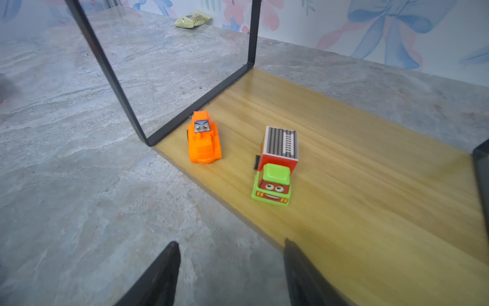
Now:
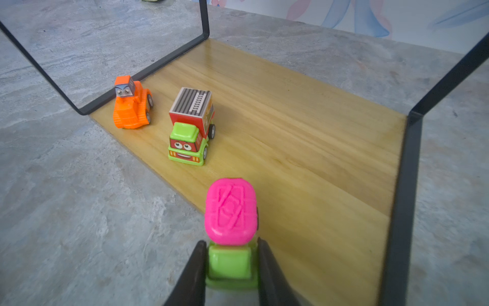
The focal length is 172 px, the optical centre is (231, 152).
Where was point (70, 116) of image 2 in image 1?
[130, 145]
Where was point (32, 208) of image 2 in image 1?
[110, 250]
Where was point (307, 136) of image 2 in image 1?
[380, 174]
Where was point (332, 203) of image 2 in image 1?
[429, 251]
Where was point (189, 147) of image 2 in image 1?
[281, 189]
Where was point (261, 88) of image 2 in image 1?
[319, 120]
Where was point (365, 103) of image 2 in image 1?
[425, 139]
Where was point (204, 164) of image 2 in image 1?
[288, 204]
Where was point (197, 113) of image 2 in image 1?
[292, 155]
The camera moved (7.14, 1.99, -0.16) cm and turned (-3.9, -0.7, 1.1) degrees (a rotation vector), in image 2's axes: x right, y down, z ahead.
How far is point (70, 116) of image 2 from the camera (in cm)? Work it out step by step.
Same point in image 1: (130, 145)
Lens distortion: small
With the camera's turn undone = (130, 145) rotated by (3.9, 0.7, -1.1) degrees = (132, 135)
Disparity in x = 132 − 70 = 62 px
Pixels from centre = 132 − 231 = -99 px
Depth = (focal length × move right − pixels from centre × move ahead) / disparity = (172 × 7.14 − (-99) × (-0.16)) / 62 = (1228.08 − 15.84) / 62 = 1212.24 / 62 = 19.6 cm
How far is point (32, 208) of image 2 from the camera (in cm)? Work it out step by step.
Same point in image 1: (110, 250)
Lens distortion: small, but non-square pixels can throw off triangulation
Estimated depth ≈ 13.8 cm
